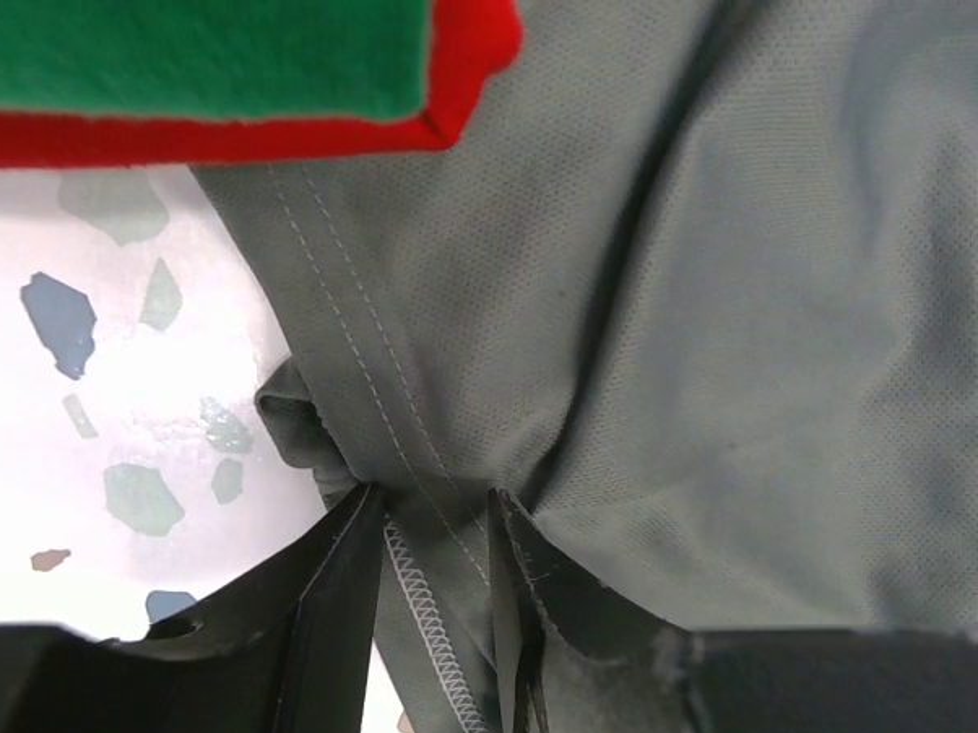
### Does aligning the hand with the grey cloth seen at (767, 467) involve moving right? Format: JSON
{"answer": true}

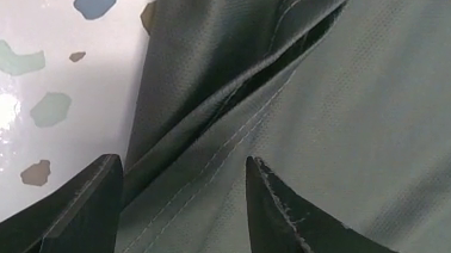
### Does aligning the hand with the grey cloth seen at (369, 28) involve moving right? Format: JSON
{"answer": true}

